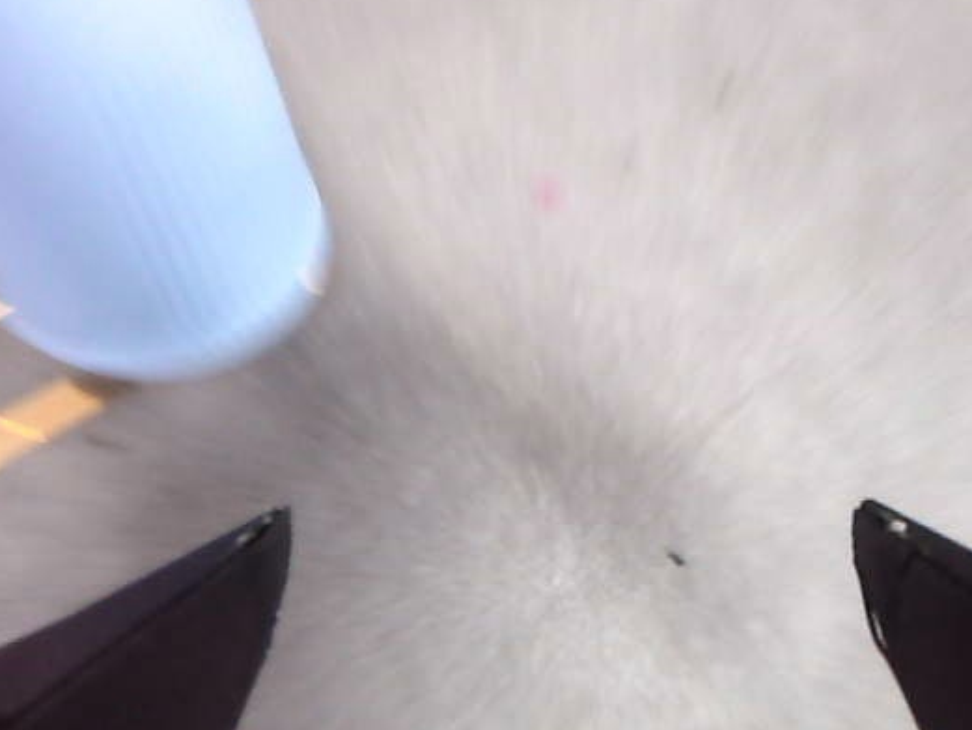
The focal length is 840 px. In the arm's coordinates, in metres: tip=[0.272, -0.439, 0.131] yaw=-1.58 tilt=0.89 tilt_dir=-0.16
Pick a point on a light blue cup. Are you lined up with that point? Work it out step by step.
Light blue cup: pixel (146, 228)
Going straight down, the gripper lands at: (497, 671)
Offset right in the picture ≈ -0.081 m
Offset up in the picture ≈ 0.062 m
Picture right, in the arm's axes = (cos(yaw), sin(yaw)) = (cos(-1.58), sin(-1.58)) = (-0.009, -1.000)
Picture up, in the arm's axes = (-sin(yaw), cos(yaw)) = (1.000, -0.009)
Move = offset right × picture right + offset up × picture up = -0.081 × (-0.009, -1.000) + 0.062 × (1.000, -0.009) = (0.063, 0.080) m
Target = tip + move = (0.272, -0.439) + (0.063, 0.080) = (0.335, -0.359) m
Length of the move = √(0.063² + 0.080²) = 0.102 m
Lined up (within 0.02 m)? 0.102 ≥ 0.02, so no
